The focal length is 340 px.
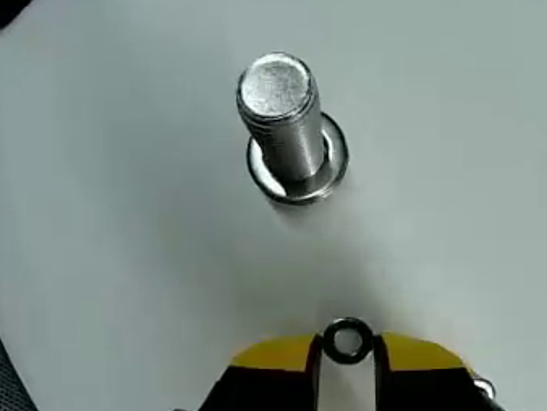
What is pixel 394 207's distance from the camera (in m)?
0.128

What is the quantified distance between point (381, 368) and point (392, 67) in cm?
12.3

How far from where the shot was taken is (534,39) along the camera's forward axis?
0.127 meters

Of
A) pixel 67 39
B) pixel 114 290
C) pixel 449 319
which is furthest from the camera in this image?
pixel 67 39

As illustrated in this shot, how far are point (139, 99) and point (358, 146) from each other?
0.356 feet

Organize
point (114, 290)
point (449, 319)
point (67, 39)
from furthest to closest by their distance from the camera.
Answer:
point (67, 39), point (114, 290), point (449, 319)

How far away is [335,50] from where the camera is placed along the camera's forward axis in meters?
0.143

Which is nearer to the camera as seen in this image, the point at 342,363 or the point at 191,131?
the point at 342,363

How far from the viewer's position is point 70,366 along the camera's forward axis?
5.55 inches

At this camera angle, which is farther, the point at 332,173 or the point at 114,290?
the point at 114,290

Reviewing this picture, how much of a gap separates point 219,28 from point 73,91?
94 mm

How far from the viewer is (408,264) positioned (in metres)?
0.123

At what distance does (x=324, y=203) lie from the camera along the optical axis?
13.3 cm

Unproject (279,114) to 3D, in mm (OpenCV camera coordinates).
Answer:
(1, -19, 71)

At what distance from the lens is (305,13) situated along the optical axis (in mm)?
150

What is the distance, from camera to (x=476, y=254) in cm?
11.9

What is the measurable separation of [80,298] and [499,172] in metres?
0.202

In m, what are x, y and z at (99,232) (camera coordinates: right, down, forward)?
(-0.084, 0.013, 0.148)

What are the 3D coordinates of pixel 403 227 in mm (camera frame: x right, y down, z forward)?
(50, 9, 126)

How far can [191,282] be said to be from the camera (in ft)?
0.449

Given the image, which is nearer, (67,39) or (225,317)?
(225,317)

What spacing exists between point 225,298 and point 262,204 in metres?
0.041

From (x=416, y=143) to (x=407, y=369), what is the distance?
90 mm
